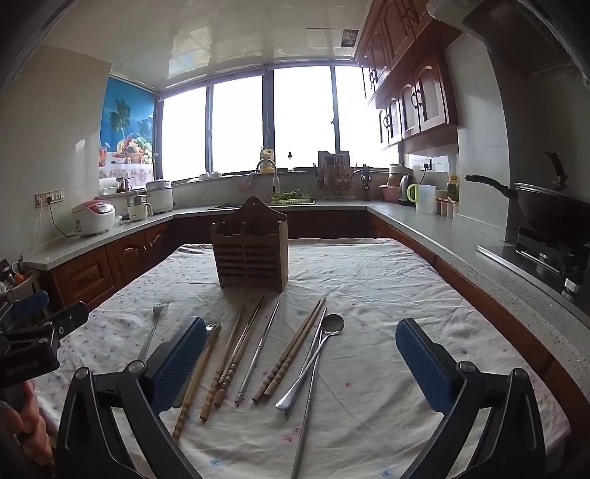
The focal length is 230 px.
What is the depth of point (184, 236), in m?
1.597
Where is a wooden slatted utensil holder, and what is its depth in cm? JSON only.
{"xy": [250, 251], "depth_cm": 43.7}
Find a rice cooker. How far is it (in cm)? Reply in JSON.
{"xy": [158, 192], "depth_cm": 170.0}
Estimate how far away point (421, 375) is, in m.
0.074
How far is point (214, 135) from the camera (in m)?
2.076
